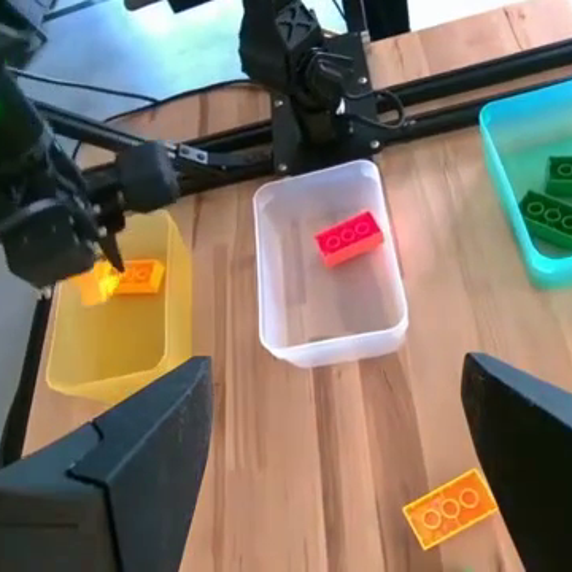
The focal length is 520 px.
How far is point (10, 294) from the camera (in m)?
1.81
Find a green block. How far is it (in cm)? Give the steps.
Location: (558, 223)
Edges: (545, 239), (560, 201)
Size in pixels = √((560 - 545)² + (239 - 201)²) = 41 px
Physical size ≈ 3.8 cm
Distance = focal length × physical size / size in pixels = 520 × 3.8 / 41 = 48.2 cm
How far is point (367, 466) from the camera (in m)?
0.43
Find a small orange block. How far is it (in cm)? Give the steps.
Location: (459, 502)
Edges: (439, 489), (461, 529)
Size in pixels = √((461 - 439)² + (529 - 489)²) = 46 px
Physical size ≈ 3.2 cm
Distance = focal length × physical size / size in pixels = 520 × 3.2 / 46 = 36.2 cm
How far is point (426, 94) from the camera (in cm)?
59.6
